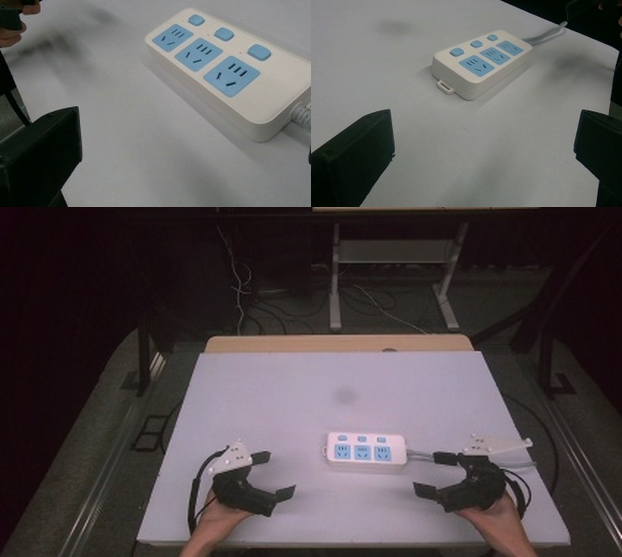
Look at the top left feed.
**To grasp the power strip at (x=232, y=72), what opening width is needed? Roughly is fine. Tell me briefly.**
A gripper closing on the power strip at (x=232, y=72) needs an opening of about 73 millimeters.

